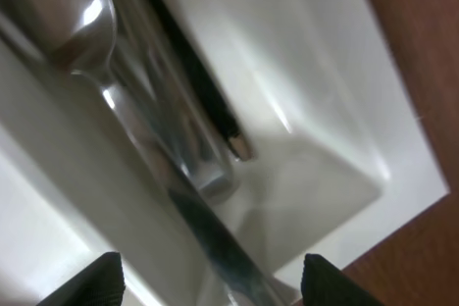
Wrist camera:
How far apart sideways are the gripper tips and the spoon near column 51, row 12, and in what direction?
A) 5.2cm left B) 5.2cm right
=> A
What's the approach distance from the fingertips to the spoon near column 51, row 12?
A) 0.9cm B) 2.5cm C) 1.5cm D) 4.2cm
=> D
